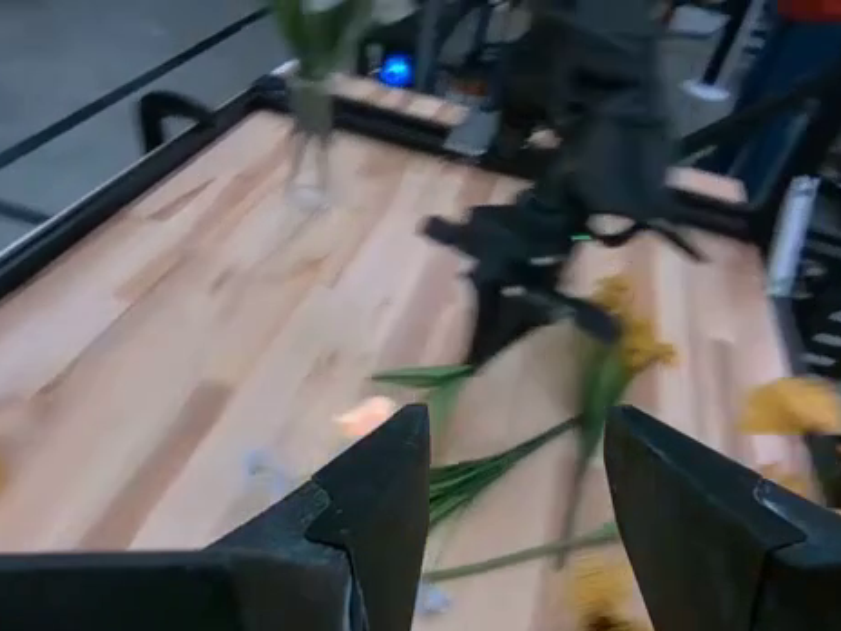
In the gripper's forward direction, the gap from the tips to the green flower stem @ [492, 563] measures 9.2 in.
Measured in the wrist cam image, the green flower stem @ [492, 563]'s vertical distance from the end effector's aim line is 9.3 in down.
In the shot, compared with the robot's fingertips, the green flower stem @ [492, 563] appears lower.
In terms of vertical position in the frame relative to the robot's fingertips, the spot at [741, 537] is further down.
